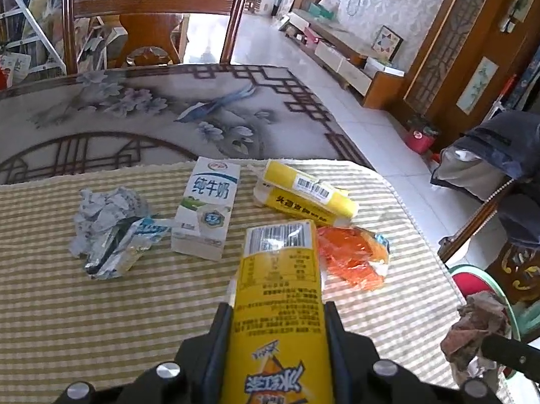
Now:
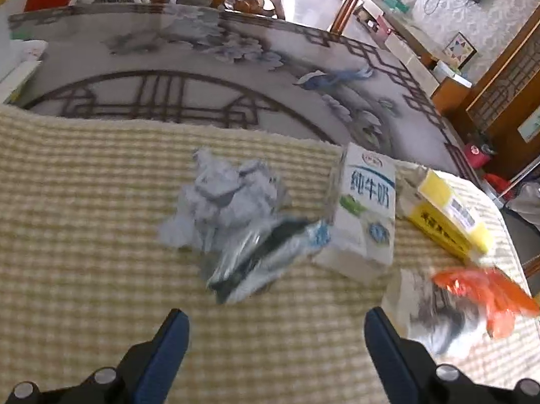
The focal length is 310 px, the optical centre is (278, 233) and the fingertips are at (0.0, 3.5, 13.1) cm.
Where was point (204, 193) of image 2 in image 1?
[84, 216]
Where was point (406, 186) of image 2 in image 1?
[258, 180]
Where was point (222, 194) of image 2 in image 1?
[95, 214]
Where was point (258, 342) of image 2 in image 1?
[134, 311]
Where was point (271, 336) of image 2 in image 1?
[144, 306]
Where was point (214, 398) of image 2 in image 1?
[106, 352]
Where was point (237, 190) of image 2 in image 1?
[102, 209]
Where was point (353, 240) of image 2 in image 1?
[189, 227]
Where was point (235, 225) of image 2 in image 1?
[102, 231]
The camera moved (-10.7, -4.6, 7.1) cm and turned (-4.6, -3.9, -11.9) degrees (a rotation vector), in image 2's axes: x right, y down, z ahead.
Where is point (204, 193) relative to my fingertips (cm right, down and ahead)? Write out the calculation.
Match in image 1: (84, 216)
Lens distortion: too large to triangulate
Depth by eye ≈ 18.0 cm
Right of the camera = (x − centre x) × depth / focal length = (204 − 278) × 18.0 / 310 = -4.3 cm
Down from the camera = (y − centre y) × depth / focal length = (193 − 233) × 18.0 / 310 = -2.3 cm
From the fingertips = (right, down, depth) − fingertips = (-4.3, -2.3, 18.0) − (0.0, 3.5, 13.1) = (-4.3, -5.8, 4.9) cm
If I closed now, would that point be between the fingertips? no
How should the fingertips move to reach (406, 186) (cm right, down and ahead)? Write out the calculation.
Match in image 1: (258, 180)
Lens distortion: too large to triangulate
Depth by eye ≈ 27.7 cm
Right of the camera ≈ 12.4 cm
Down from the camera ≈ -4.5 cm
From the fingertips = (right, down, depth) − fingertips = (12.4, -4.5, 27.7) − (0.0, 3.5, 13.1) = (12.4, -8.0, 14.6) cm
If I closed now, would that point be between the fingertips? no
